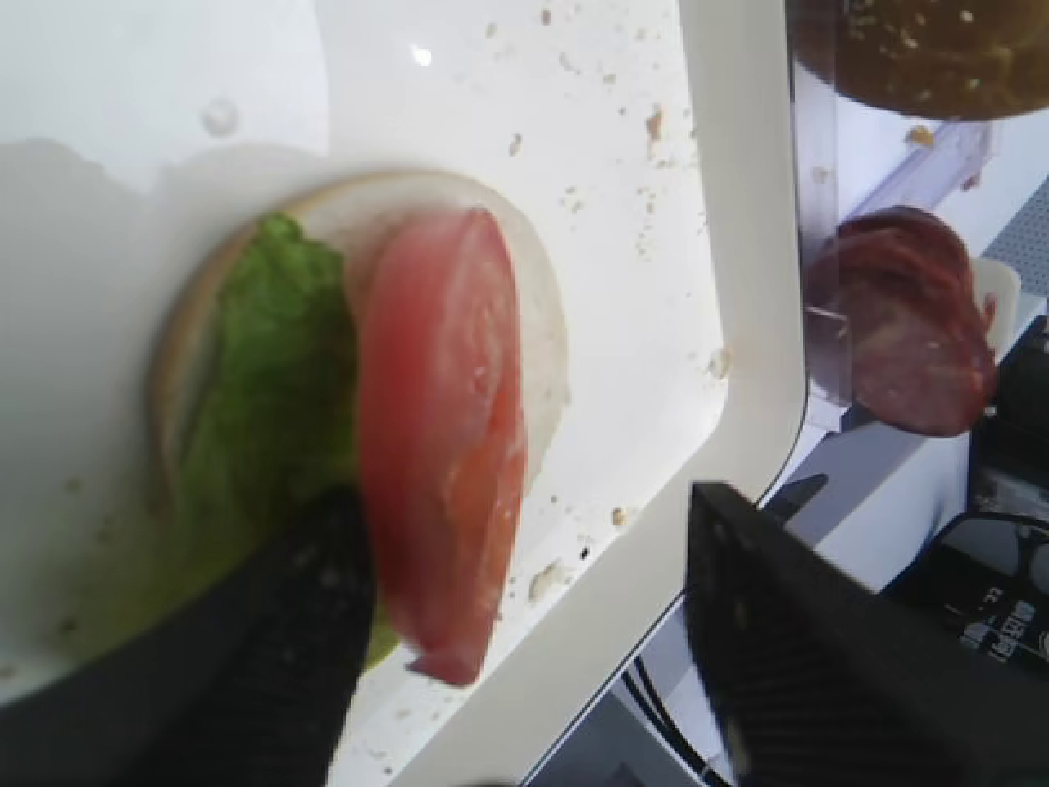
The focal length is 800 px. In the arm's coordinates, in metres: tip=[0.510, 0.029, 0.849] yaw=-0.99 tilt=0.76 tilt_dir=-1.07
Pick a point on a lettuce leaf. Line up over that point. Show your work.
Lettuce leaf: at (269, 394)
Where the gripper would land: (371, 437)
Error right in the picture ≈ -0.018 m
Error up in the picture ≈ 0.016 m
Picture right, in the arm's axes = (cos(yaw), sin(yaw)) = (cos(-0.99), sin(-0.99)) = (0.549, -0.836)
Picture up, in the arm's axes = (-sin(yaw), cos(yaw)) = (0.836, 0.549)
Move = error right × picture right + error up × picture up = -0.018 × (0.549, -0.836) + 0.016 × (0.836, 0.549) = (0.003, 0.024) m
New position = tip + move = (0.510, 0.029) + (0.003, 0.024) = (0.513, 0.053) m
Distance to move = √(0.003² + 0.024²) = 0.024 m
Lined up before moving (within 0.02 m)? 0.024 ≥ 0.02, so no
